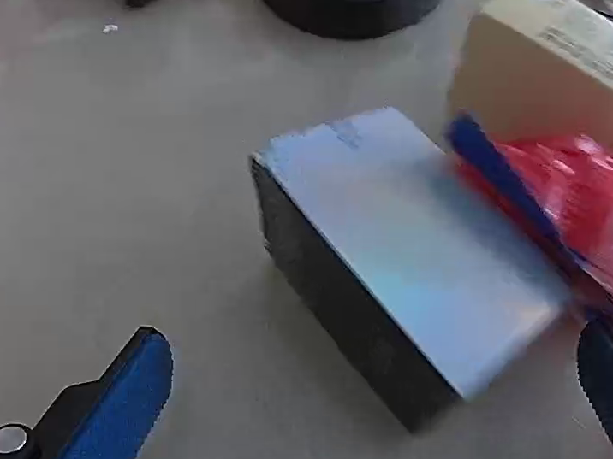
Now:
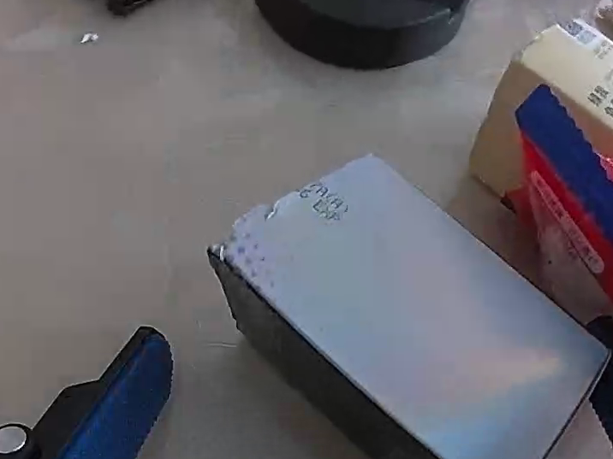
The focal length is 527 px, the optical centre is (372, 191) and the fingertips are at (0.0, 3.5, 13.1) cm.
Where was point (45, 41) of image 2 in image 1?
[70, 33]
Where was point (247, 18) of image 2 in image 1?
[250, 5]
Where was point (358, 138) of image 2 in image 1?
[356, 98]
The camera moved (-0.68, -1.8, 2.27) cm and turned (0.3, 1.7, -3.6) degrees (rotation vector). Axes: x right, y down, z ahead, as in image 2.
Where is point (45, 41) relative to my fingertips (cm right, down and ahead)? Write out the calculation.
Same point in image 1: (70, 33)
Lens distortion: too large to triangulate
Depth ≈ 16.9 cm
Right of the camera ≈ -12.6 cm
Down from the camera ≈ -5.8 cm
From the fingertips = (right, down, depth) - fingertips = (-12.6, -5.8, 16.9) - (0.0, 3.5, 13.1) = (-12.6, -9.3, 3.8) cm
Between the fingers? no
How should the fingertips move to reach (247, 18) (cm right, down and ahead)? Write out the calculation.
Same point in image 1: (250, 5)
Lens distortion: too large to triangulate
Depth ≈ 19.8 cm
Right of the camera ≈ -5.0 cm
Down from the camera ≈ -6.9 cm
From the fingertips = (right, down, depth) - fingertips = (-5.0, -6.9, 19.8) - (0.0, 3.5, 13.1) = (-5.0, -10.4, 6.7) cm
Between the fingers? no
